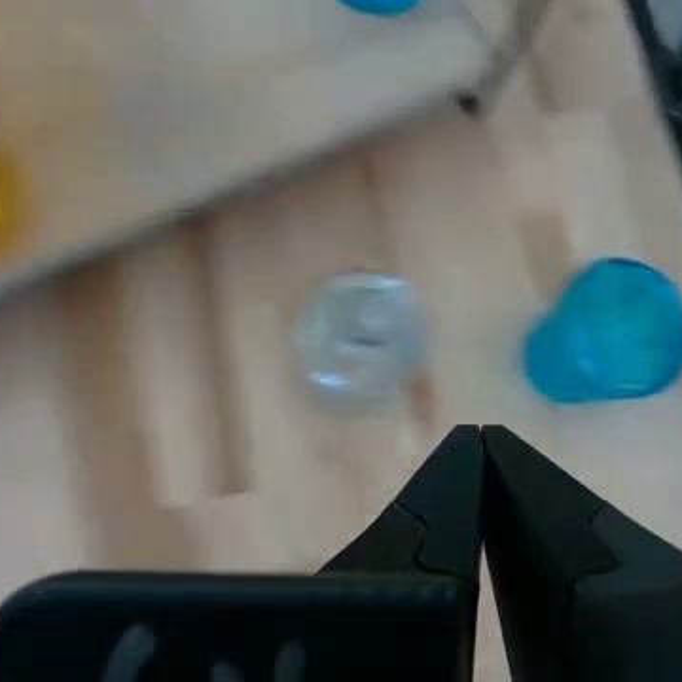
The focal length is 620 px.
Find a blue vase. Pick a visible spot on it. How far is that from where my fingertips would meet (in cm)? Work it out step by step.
Where the fingertips would meet: at (487, 453), depth: about 11.0 cm
Blue vase: at (609, 343), depth: about 29.4 cm
Forward = object depth - fingertip depth = 29.4 - 11.0 = 18.4 cm
Right of the fingertips: about 7.6 cm
Down from the fingertips: about -2.0 cm
Distance = sqrt(forward^2 + right^2 + down^2) = sqrt(18.4^2 + 7.6^2 + (-2.0)^2) = 20.0 cm
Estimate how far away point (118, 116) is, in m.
0.306
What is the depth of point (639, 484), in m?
0.367
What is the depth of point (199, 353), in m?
0.328
